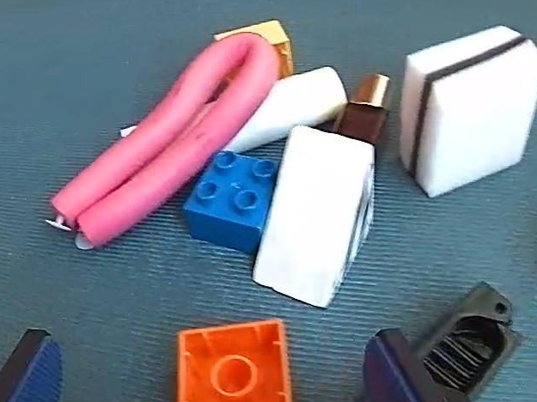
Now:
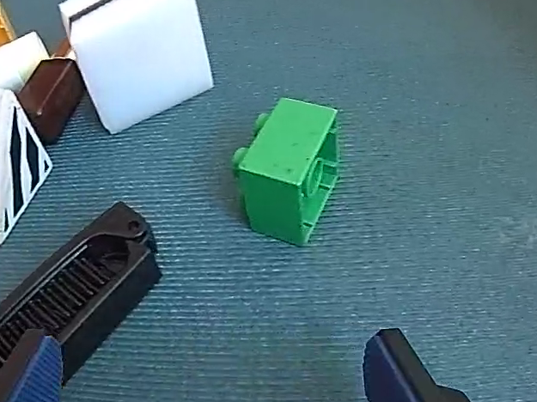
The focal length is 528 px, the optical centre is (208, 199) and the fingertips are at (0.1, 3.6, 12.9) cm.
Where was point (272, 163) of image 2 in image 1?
out of view
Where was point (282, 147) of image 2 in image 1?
out of view
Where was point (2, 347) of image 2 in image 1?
out of view
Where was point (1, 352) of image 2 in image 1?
out of view
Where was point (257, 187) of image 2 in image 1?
out of view
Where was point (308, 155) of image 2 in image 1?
out of view
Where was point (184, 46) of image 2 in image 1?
[517, 122]
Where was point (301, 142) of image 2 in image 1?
out of view
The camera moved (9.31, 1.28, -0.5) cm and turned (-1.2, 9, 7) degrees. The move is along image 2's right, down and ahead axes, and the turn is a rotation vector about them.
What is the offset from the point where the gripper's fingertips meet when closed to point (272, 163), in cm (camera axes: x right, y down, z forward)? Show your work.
Same point in image 1: out of view, so can't triangulate
Depth by eye ≈ 14.5 cm
Right of the camera = (x - centre x) × depth / focal length = (272 - 208) × 14.5 / 528 = 1.8 cm
Down from the camera = (y - centre y) × depth / focal length = (163 - 199) × 14.5 / 528 = -1.0 cm
Offset = (right, down, depth) - fingertips = (1.8, -1.0, 14.5) - (0.1, 3.6, 12.9) = (1.7, -4.6, 1.6) cm
If I closed now, would that point be between the fingertips? no
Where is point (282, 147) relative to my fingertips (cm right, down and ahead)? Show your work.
Same point in image 1: out of view, so can't triangulate
Depth by eye ≈ 14.8 cm
Right of the camera = (x - centre x) × depth / focal length = (282 - 208) × 14.8 / 528 = 2.1 cm
Down from the camera = (y - centre y) × depth / focal length = (147 - 199) × 14.8 / 528 = -1.5 cm
Offset = (right, down, depth) - fingertips = (2.1, -1.5, 14.8) - (0.1, 3.6, 12.9) = (2.0, -5.1, 1.9) cm
If I closed now, would that point be between the fingertips? no
